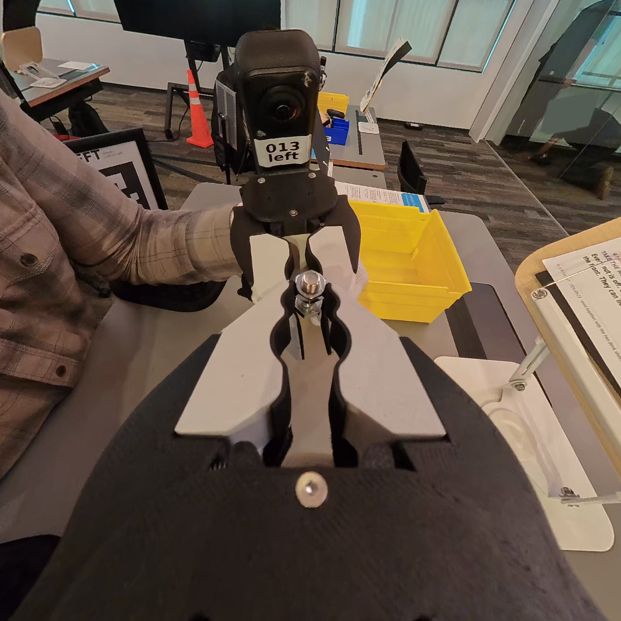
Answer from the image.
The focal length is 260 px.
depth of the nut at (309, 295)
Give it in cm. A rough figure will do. Approx. 14 cm
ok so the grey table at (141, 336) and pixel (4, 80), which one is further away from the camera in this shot Pixel (4, 80)
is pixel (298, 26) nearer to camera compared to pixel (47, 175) Nope
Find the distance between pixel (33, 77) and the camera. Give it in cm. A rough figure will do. Approx. 200 cm
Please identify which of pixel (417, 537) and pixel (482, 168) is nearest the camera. Pixel (417, 537)
